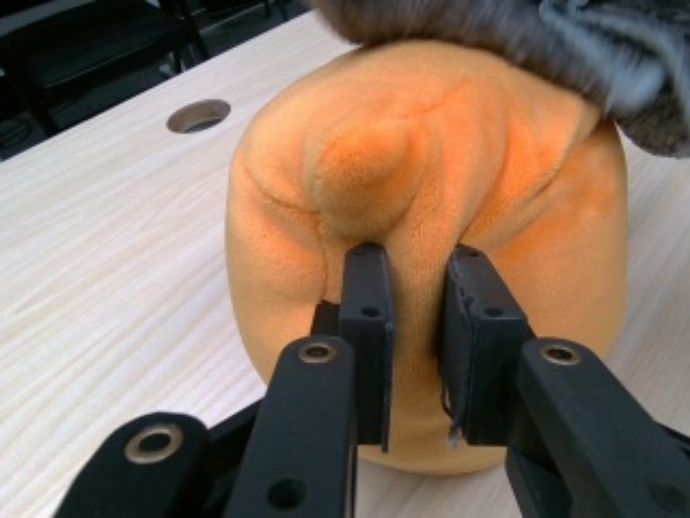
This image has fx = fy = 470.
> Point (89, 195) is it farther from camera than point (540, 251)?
Yes
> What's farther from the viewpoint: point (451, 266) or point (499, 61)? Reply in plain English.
Depth comparison of point (451, 266) and point (499, 61): the farther is point (499, 61).
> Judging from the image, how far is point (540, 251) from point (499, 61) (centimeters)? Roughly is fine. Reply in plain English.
The estimated distance from point (499, 61) to point (540, 251) is 5 cm.
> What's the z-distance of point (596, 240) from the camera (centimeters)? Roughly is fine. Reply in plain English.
The distance between the camera and point (596, 240) comes out to 11 cm.
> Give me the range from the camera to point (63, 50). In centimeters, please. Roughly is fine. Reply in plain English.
The range from the camera to point (63, 50) is 118 cm.
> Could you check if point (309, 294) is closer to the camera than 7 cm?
No
